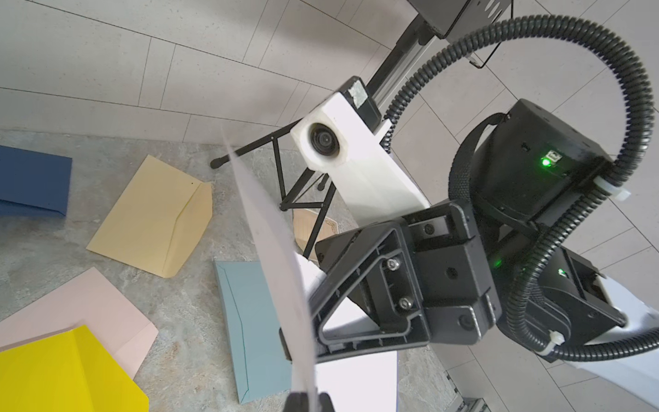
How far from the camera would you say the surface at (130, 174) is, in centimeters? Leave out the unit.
52.0
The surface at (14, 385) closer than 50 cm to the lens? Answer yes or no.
yes
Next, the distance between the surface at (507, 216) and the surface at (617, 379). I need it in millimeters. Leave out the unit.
151
